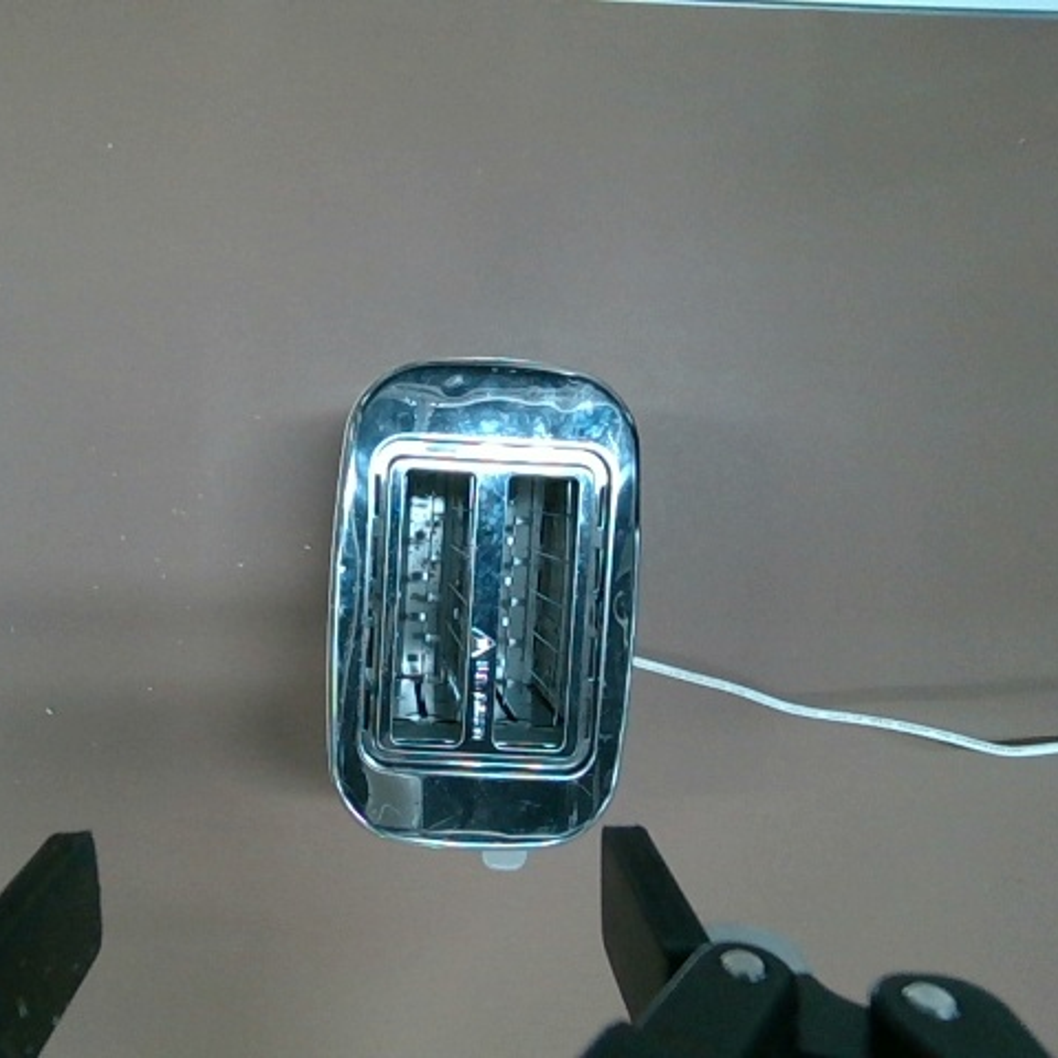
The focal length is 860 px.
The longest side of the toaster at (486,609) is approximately 249mm.
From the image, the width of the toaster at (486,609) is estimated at 154mm.
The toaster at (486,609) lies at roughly 433mm from the camera.
